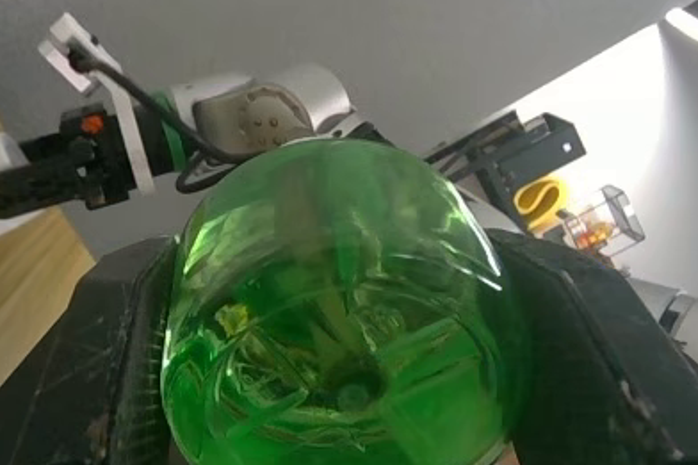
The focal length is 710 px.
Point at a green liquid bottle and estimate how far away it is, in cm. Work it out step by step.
Location: (348, 348)
Endpoints: (171, 311), (528, 351)
Apparent span = √((528 − 171)² + (351 − 311)²) = 359 px
Actual span ≈ 4.1 cm
Depth = focal length × actual span ÷ apparent span = 710 × 4.1 ÷ 359 = 8.1 cm
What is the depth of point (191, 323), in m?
0.080
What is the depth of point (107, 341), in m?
0.071
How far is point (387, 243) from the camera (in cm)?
7.7
